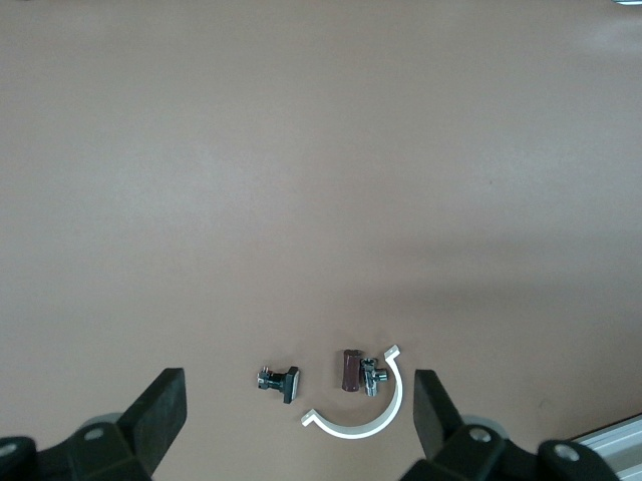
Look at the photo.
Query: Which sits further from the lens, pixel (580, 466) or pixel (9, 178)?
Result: pixel (9, 178)
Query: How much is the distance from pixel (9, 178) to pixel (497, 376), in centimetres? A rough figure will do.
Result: 86 cm
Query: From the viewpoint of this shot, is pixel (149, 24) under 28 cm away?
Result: no
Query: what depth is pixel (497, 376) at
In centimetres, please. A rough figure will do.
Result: 65 cm
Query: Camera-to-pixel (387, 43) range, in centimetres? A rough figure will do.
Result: 60 cm
